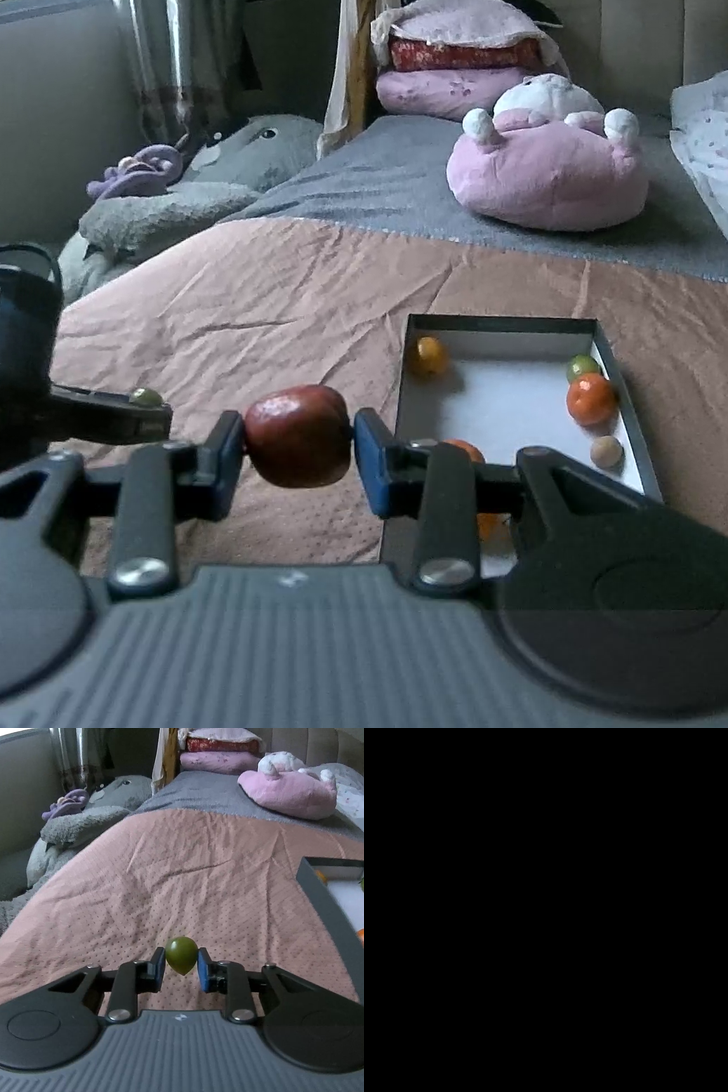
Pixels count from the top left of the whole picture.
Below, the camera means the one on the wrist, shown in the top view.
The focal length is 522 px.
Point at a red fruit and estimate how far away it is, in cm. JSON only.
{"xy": [298, 435], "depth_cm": 13.4}
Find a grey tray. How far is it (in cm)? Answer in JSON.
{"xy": [632, 418], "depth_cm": 31.8}
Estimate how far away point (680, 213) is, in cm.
70.1
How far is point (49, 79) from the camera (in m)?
1.317
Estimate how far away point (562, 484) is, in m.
0.077
